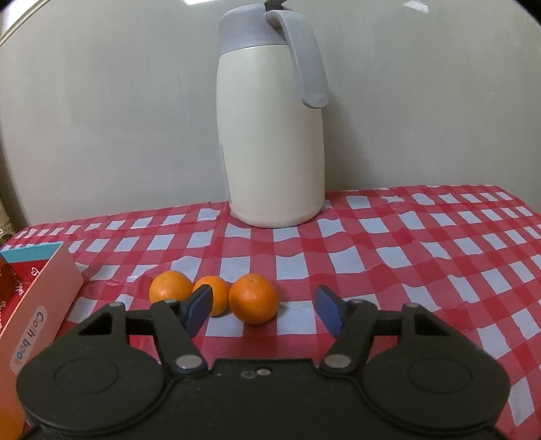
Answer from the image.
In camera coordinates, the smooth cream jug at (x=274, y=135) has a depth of 0.245 metres.
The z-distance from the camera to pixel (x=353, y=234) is 0.273 metres.
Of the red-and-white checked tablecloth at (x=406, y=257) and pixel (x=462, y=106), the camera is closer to the red-and-white checked tablecloth at (x=406, y=257).
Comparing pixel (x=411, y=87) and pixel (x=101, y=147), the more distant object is pixel (x=101, y=147).
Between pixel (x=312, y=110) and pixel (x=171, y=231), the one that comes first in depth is pixel (x=312, y=110).
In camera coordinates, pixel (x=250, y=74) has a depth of 0.216 metres.
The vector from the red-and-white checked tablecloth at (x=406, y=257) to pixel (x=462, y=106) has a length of 0.353 metres.
